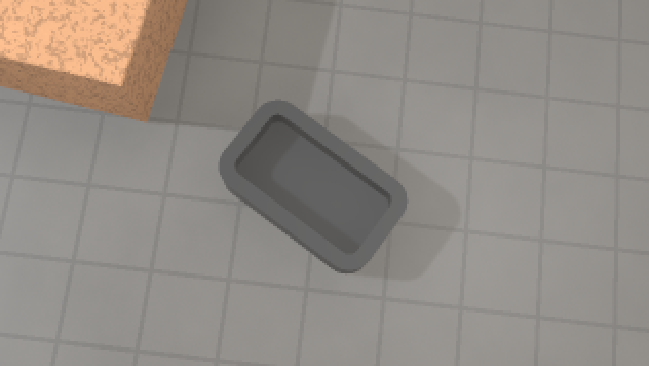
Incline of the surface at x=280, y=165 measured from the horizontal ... 0 degrees
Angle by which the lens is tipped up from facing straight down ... 12 degrees
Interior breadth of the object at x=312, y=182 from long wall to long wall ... 1.4 inches
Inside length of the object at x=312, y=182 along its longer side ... 2.8 inches
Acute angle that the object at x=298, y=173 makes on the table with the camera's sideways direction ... 37 degrees
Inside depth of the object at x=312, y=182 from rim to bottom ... 0.5 inches
